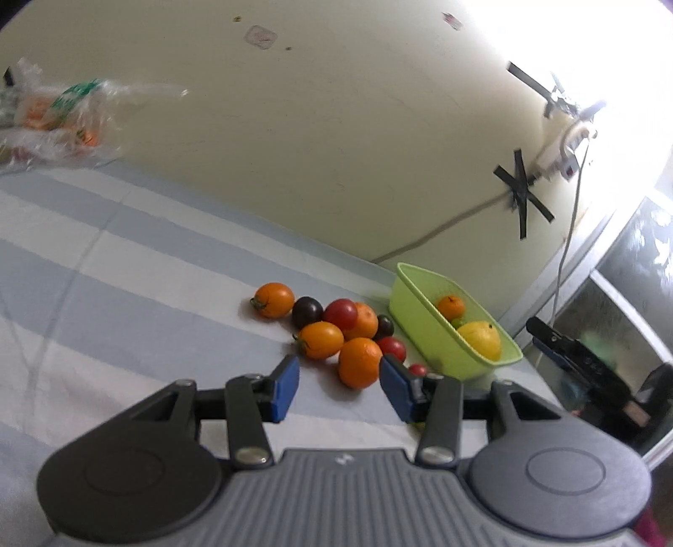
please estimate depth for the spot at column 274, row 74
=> 306 mm
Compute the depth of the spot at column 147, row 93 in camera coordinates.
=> 266 mm
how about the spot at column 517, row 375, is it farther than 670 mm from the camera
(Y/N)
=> N
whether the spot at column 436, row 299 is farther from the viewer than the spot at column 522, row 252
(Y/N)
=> N
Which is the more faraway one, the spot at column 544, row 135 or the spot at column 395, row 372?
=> The spot at column 544, row 135
